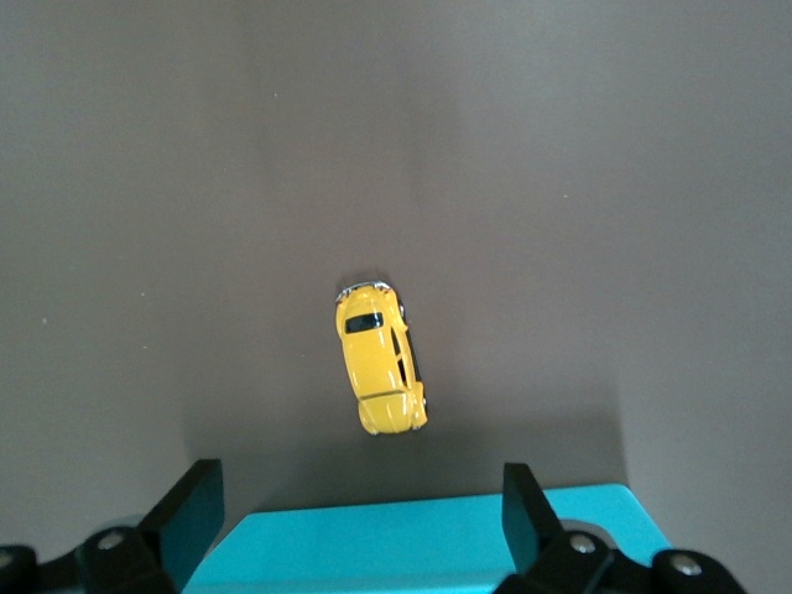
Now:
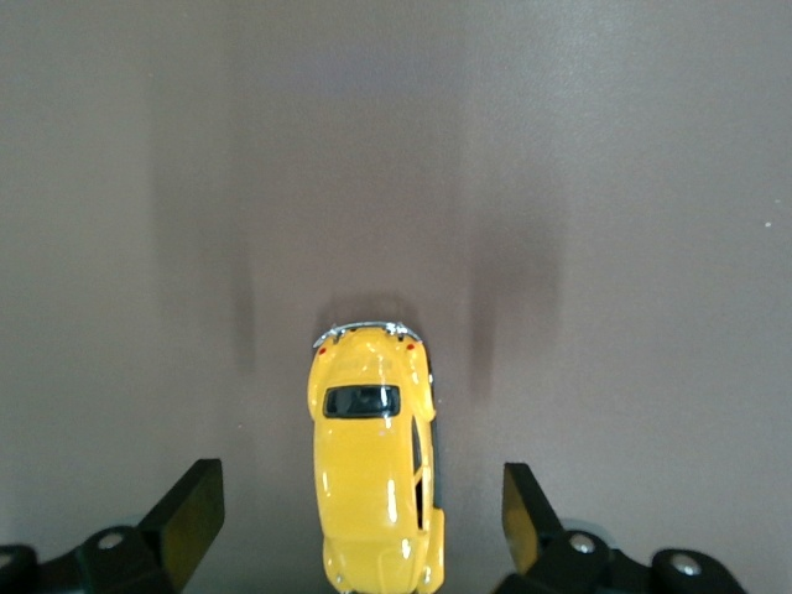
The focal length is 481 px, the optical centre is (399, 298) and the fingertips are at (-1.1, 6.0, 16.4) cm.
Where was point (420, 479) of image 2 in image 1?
[400, 359]
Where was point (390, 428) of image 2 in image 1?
[379, 334]
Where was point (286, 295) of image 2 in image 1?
[316, 276]
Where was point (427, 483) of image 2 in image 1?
[406, 362]
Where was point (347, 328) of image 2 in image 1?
[352, 288]
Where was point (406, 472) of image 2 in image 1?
[391, 355]
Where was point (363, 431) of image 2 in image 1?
[366, 337]
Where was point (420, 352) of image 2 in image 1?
[392, 294]
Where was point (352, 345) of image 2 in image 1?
[355, 297]
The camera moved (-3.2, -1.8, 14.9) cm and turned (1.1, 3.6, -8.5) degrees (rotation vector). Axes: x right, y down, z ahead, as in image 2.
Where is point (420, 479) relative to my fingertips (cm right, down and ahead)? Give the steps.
Match in image 1: (400, 359)
Lens distortion: small
With the camera's turn undone = (400, 359) rotated by (-1.1, -3.6, 8.5) degrees = (360, 366)
Shift in y = 366 - 479 = -113 px
Pixels from centre = 366 - 298 = 68 px
Depth = (focal length * move down - pixels from centre * move ahead) / shift = (481 * (-1.8) - 68 * 14.9) / (-113) = (-865.8 - 1013.2) / (-113) = -1879 / (-113) = 16.6 cm
Right of the camera = (x - centre x) * depth / focal length = (420 - 399) * 16.6 / 481 = 0.7 cm
Down from the camera = (y - centre y) * depth / focal length = (479 - 298) * 16.6 / 481 = 6.2 cm
From the fingertips = (right, down, depth) - fingertips = (0.7, 6.2, 16.6) - (-1.1, 6.0, 16.4) = (1.8, 0.2, 0.2) cm
Between the fingers? yes
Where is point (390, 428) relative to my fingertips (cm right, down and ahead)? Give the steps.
Match in image 1: (379, 334)
Lens distortion: small
With the camera's turn undone = (379, 334) rotated by (-1.1, -3.6, 8.5) degrees = (343, 338)
Shift in y = 338 - 428 = -90 px
Pixels from centre = 338 - 298 = 40 px
Depth = (focal length * move down - pixels from centre * move ahead) / shift = (481 * (-1.8) - 40 * 14.9) / (-90) = (-865.8 - 596) / (-90) = -1461.8 / (-90) = 16.2 cm
Right of the camera = (x - centre x) * depth / focal length = (390 - 399) * 16.2 / 481 = -0.3 cm
Down from the camera = (y - centre y) * depth / focal length = (428 - 298) * 16.2 / 481 = 4.4 cm
From the fingertips = (right, down, depth) - fingertips = (-0.3, 4.4, 16.2) - (-1.1, 6.0, 16.4) = (0.8, -1.6, -0.2) cm
Between the fingers? maybe
